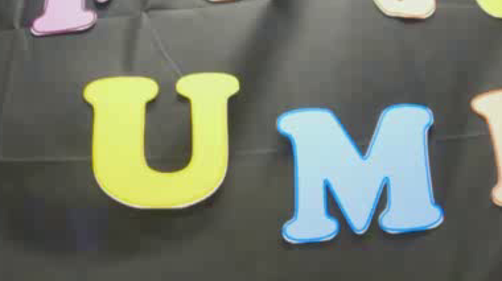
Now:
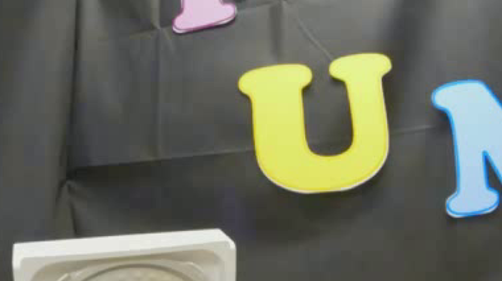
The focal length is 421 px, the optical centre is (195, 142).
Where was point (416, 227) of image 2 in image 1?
[252, 250]
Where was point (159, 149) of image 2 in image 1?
out of view
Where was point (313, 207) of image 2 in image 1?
[148, 223]
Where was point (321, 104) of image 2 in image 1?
[164, 120]
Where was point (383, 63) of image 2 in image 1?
[231, 85]
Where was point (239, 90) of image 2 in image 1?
[84, 98]
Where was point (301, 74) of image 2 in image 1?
[148, 88]
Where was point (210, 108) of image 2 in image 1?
[53, 114]
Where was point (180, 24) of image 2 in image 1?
[38, 27]
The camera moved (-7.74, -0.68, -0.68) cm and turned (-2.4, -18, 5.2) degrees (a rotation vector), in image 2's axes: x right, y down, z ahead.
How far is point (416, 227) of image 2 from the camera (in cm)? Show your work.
In image 1: (252, 250)
Lens distortion: too large to triangulate
Estimated depth: about 79.2 cm
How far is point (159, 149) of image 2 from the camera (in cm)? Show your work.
In image 1: out of view, so can't triangulate
Estimated depth: about 111.4 cm
